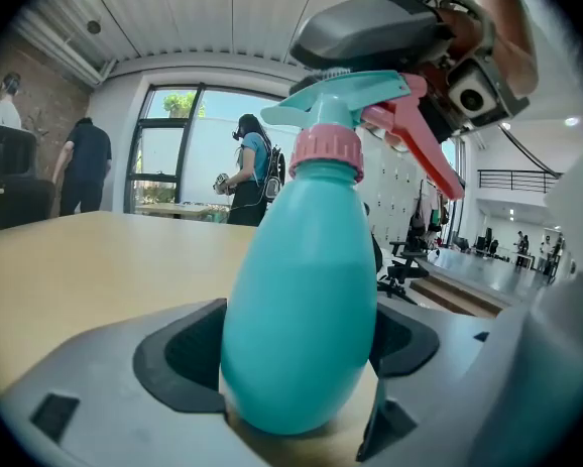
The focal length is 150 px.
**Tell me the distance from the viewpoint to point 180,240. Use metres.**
0.36 m

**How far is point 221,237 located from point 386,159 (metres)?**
2.28 m

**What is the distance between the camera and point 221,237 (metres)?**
0.46 m

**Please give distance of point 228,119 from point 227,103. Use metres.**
0.29 m

